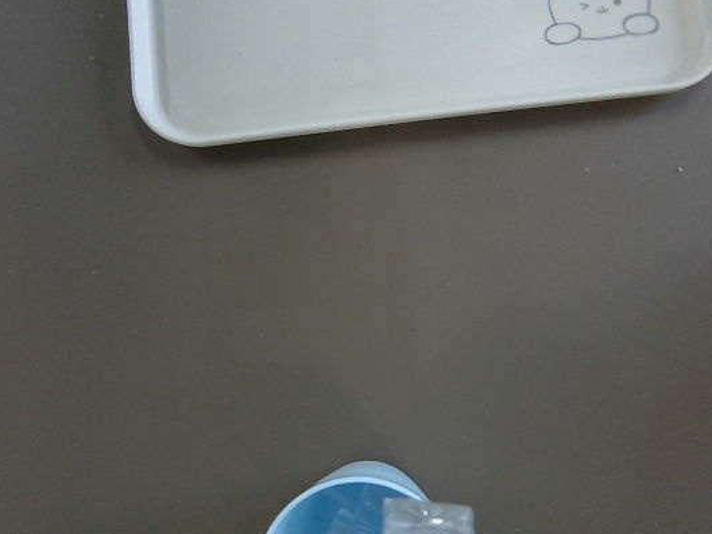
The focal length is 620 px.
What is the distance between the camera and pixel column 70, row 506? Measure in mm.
315 mm

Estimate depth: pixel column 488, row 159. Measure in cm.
32.2 cm

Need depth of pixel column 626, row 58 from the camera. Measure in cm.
32.1 cm

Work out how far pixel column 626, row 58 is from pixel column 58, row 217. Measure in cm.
31.0 cm

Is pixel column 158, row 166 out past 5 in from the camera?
yes

